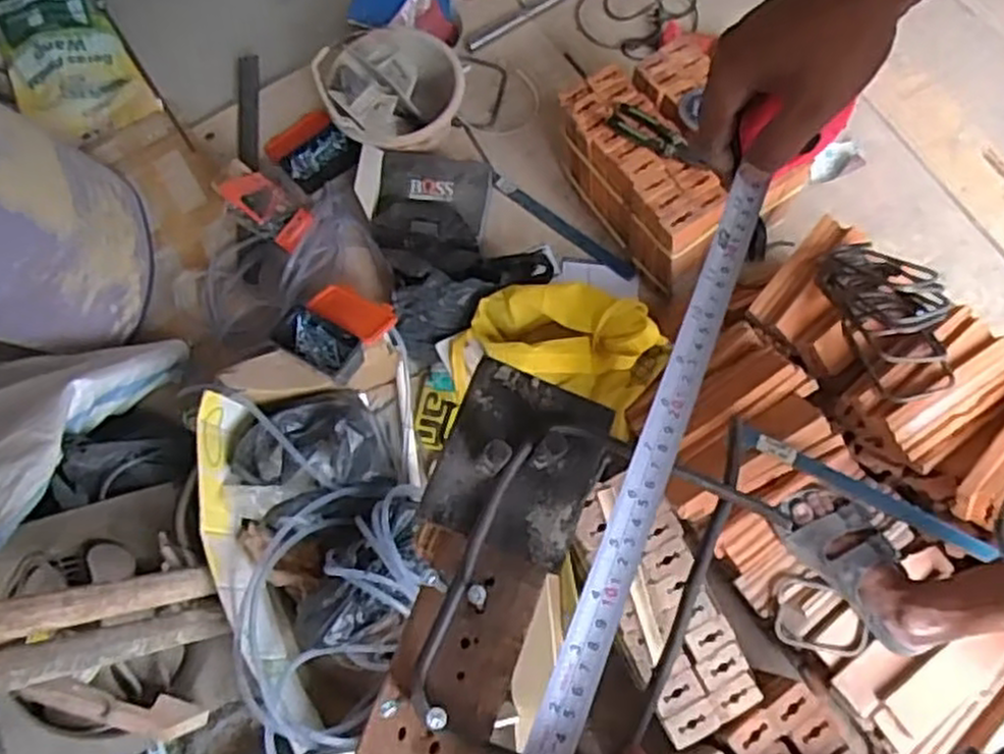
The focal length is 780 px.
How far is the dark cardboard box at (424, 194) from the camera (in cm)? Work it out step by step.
Endpoints: (377, 200), (488, 200)
Actual size: about 21.2 cm
Apparent size = 488 - 377 = 111 px
Depth = focal length * actual size / apparent size = 780 * 21.2 / 111 = 149.0 cm
